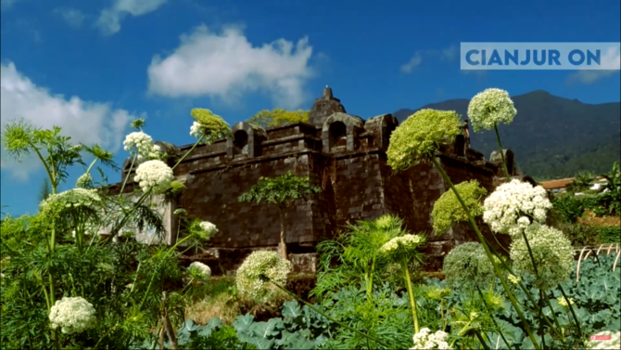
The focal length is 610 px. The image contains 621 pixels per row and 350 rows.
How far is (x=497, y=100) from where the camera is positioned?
10.4 feet

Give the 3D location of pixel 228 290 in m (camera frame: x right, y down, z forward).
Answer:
(-1.48, 2.07, 11.04)

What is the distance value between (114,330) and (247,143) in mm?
14662

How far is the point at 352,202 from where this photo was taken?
672 inches

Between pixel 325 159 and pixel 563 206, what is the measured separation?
18.0 meters

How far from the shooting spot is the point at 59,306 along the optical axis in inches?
167

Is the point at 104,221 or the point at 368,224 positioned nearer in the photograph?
the point at 368,224

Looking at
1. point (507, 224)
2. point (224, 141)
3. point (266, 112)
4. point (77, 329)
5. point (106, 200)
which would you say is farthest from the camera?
point (266, 112)

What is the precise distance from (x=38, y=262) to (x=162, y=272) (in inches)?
39.4

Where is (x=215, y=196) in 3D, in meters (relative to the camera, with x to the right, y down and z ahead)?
(-2.93, 0.66, 18.86)

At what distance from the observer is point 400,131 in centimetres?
297

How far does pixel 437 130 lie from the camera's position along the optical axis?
286 centimetres

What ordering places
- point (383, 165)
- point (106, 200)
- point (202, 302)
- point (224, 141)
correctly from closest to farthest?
point (106, 200) < point (202, 302) < point (383, 165) < point (224, 141)

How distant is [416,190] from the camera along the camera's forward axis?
714 inches

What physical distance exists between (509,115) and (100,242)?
144 inches

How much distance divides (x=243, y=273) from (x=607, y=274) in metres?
7.17

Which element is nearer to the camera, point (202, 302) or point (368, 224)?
point (368, 224)

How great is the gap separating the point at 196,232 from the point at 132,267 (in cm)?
77

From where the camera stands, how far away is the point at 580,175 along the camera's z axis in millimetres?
39844

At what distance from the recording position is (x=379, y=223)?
343cm

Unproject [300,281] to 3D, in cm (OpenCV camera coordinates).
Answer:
(-20, 218, 1252)

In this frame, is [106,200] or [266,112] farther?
[266,112]

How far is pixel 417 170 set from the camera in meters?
18.4
